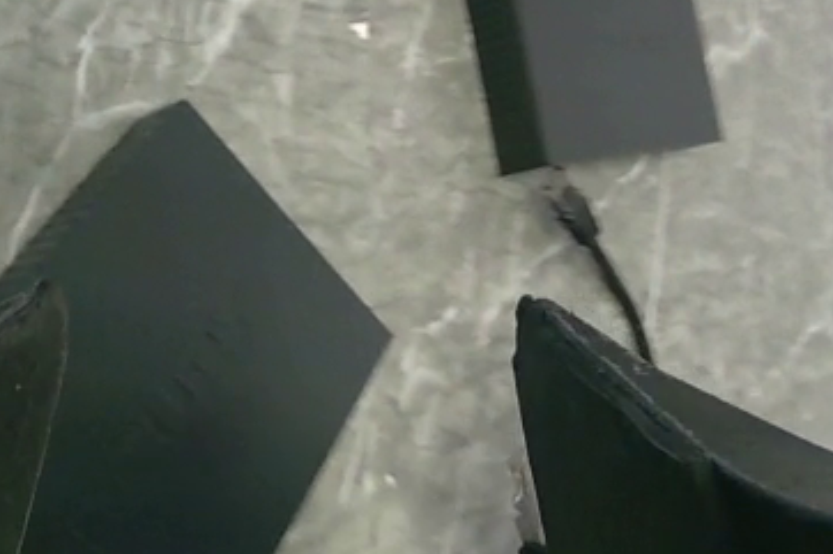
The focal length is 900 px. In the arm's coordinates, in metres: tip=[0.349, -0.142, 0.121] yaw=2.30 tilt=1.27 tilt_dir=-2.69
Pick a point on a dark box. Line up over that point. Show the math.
Dark box: pixel (590, 49)
Spot straight below the gripper: (18, 359)
Error right in the image ≈ 0.220 m
Error up in the image ≈ 0.148 m
Image right, in the arm's axes = (cos(yaw), sin(yaw)) = (cos(2.30), sin(2.30)) = (-0.666, 0.746)
Image up, in the arm's axes = (-sin(yaw), cos(yaw)) = (-0.746, -0.666)
Move = error right × image right + error up × image up = 0.220 × (-0.666, 0.746) + 0.148 × (-0.746, -0.666) = (-0.257, 0.066) m
New position = tip + move = (0.349, -0.142) + (-0.257, 0.066) = (0.092, -0.076) m
Length of the move = √((-0.257)² + 0.066²) = 0.265 m
Lined up before the move (within 0.02 m)? 0.265 ≥ 0.02, so no
